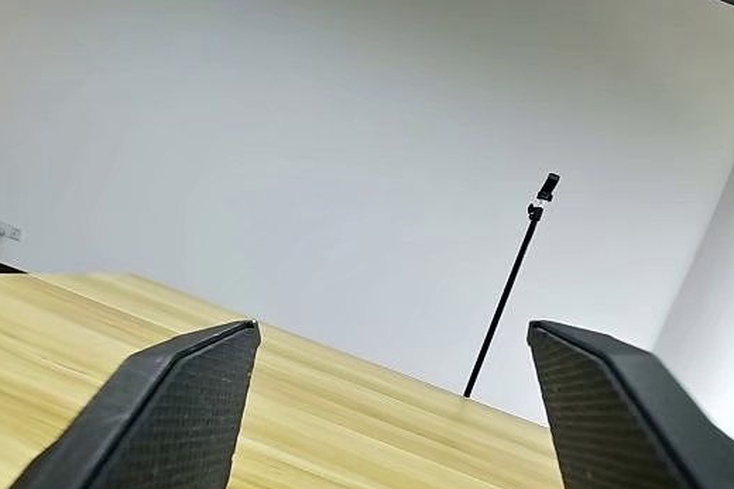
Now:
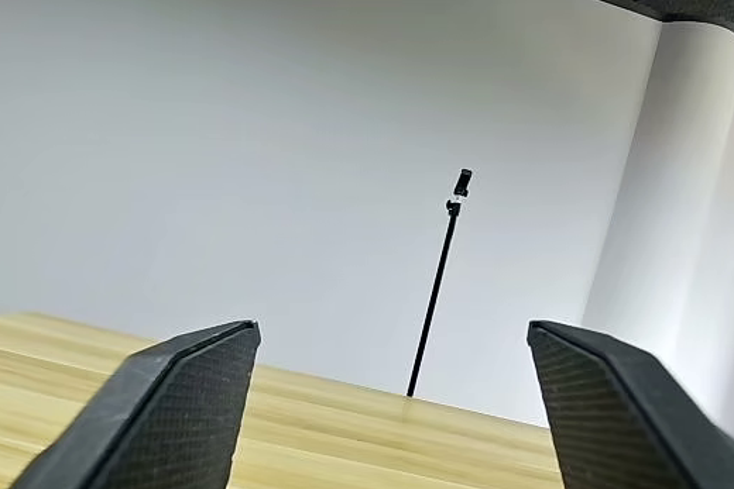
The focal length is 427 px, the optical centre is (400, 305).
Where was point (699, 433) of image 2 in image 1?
on the gripper
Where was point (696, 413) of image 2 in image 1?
on the gripper
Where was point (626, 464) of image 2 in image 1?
on the gripper
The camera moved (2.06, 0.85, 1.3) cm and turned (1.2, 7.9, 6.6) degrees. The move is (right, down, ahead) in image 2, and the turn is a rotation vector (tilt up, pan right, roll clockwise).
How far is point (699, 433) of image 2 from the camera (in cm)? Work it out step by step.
Same point in image 1: it moves with the camera, so can't triangulate
Estimated depth ~ 6.0 cm
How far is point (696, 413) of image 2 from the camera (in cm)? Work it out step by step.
Same point in image 1: it moves with the camera, so can't triangulate
Estimated depth ~ 6.2 cm
